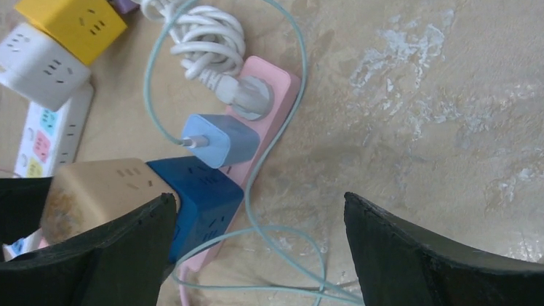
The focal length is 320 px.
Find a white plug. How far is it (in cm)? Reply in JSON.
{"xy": [30, 65], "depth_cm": 27.7}
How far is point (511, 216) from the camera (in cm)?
19.7
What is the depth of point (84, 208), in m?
0.172
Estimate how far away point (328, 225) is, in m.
0.256
